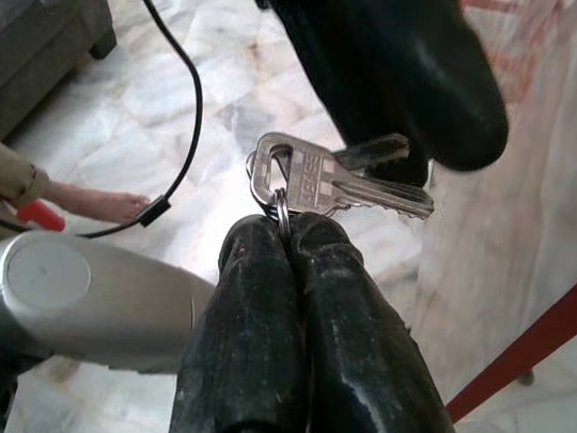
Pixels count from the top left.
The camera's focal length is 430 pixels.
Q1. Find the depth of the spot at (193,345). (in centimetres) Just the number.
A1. 6

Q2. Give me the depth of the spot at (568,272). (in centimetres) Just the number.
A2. 19

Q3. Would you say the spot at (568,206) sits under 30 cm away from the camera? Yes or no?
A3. yes

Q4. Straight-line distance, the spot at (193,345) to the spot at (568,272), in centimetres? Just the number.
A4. 19

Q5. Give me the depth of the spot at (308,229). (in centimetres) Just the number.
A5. 9

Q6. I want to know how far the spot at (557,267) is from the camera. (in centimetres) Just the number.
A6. 21

